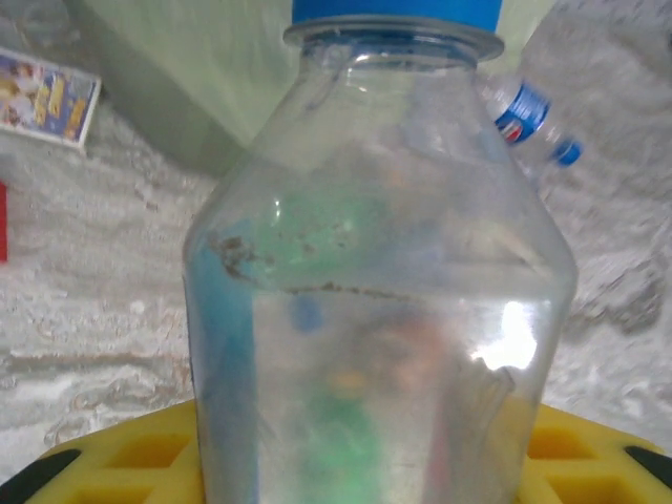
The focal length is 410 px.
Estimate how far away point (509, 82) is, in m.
0.422
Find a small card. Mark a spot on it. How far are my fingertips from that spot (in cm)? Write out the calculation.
Where the fingertips would meet: at (346, 407), depth ≈ 9.3 cm
Small card: at (47, 95), depth ≈ 30.9 cm
Ahead = object depth - fingertip depth = 30.9 - 9.3 = 21.6 cm
Right of the fingertips ≈ -22.4 cm
Down from the fingertips ≈ -15.5 cm
Total distance = √(ahead² + right² + down²) = √(21.6² + (-22.4)² + (-15.5)²) = 34.8 cm
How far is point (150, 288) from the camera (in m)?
0.326
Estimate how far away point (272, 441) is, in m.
0.052
